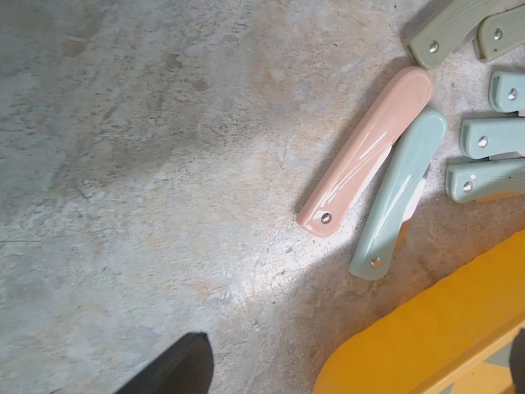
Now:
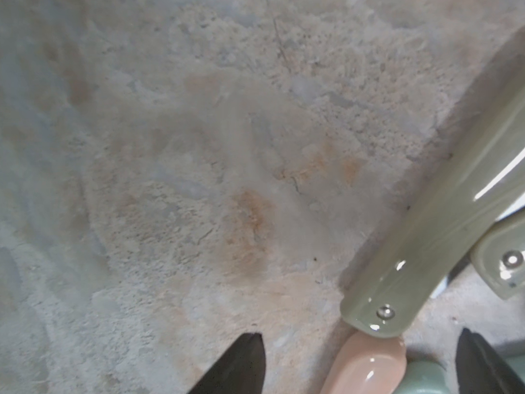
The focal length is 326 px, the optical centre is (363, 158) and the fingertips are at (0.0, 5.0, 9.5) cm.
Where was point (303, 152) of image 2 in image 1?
out of view
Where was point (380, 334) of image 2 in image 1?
[425, 62]
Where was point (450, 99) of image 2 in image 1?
out of view
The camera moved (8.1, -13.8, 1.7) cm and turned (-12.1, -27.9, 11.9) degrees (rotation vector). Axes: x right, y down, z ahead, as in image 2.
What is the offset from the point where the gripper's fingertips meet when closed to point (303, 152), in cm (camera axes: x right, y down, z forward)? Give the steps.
In image 1: out of view, so can't triangulate
Depth ≈ 8.9 cm
Right of the camera = (x - centre x) · depth / focal length = (303 - 363) · 8.9 / 326 = -1.6 cm
Down from the camera = (y - centre y) · depth / focal length = (152 - 158) · 8.9 / 326 = -0.2 cm
From the fingertips = (right, down, depth) - fingertips = (-1.6, -0.2, 8.9) - (0.0, 5.0, 9.5) = (-1.6, -5.2, -0.6) cm
Between the fingers? no
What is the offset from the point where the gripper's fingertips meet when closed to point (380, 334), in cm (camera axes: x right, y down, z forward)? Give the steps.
In image 1: (425, 62)
Lens distortion: small
Corrected for the turn = (425, 62) rotated by (12.1, 27.9, -11.9) degrees = (601, -93)
Parallax in y = -93 - 334 = -427 px
Pixels from centre = -93 - 158 = -251 px
Depth = (focal length · move down - pixels from centre · move ahead) / parallax = (326 · (-13.8) - (-251) · 1.7) / (-427) = (-4498.8 - (-426.7)) / (-427) = -4072.1 / (-427) = 9.5 cm
Right of the camera ≈ 0.5 cm
Down from the camera ≈ 4.8 cm
From the fingertips = (right, down, depth) - fingertips = (0.5, 4.8, 9.5) - (0.0, 5.0, 9.5) = (0.5, -0.2, 0.0) cm
Between the fingers? yes
